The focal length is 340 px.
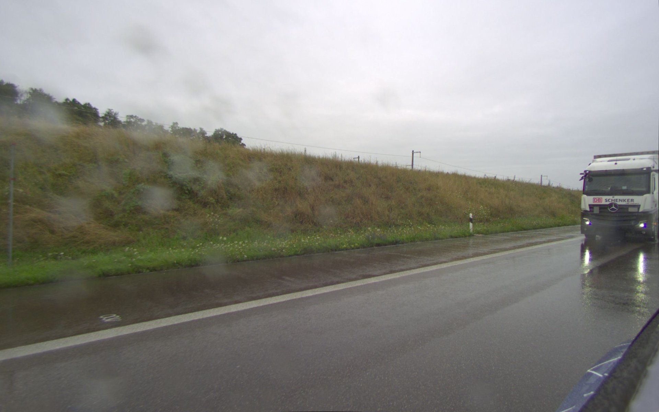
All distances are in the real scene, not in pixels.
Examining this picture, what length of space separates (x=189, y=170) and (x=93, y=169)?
3.24 metres

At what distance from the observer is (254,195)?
14827 mm

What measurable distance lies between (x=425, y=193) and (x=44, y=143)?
67.2 feet

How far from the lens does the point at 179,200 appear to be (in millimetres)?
12630

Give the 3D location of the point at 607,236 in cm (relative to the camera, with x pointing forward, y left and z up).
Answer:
(1631, -1353, -157)

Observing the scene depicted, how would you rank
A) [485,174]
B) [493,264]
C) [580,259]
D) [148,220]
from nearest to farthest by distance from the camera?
1. [493,264]
2. [580,259]
3. [148,220]
4. [485,174]

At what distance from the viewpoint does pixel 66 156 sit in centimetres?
1219

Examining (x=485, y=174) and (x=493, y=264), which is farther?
(x=485, y=174)

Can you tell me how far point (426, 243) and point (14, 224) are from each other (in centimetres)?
1383

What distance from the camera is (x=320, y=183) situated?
18617mm

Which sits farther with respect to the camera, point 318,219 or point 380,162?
point 380,162

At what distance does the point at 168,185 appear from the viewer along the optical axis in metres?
12.8

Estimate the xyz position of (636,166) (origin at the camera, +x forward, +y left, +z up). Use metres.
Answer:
(14.54, -13.28, 1.46)

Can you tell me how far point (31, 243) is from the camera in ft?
29.0

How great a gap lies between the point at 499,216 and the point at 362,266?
14260 millimetres

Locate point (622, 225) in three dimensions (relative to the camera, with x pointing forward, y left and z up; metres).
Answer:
(14.62, -12.75, -0.96)

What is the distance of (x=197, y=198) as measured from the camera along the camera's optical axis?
1316cm

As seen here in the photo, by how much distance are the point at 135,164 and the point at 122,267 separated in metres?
7.20

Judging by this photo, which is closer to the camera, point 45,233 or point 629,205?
point 45,233

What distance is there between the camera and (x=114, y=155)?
12514 mm

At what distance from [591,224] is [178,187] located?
58.7ft

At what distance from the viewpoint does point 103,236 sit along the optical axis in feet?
32.6

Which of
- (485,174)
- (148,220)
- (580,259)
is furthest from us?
(485,174)
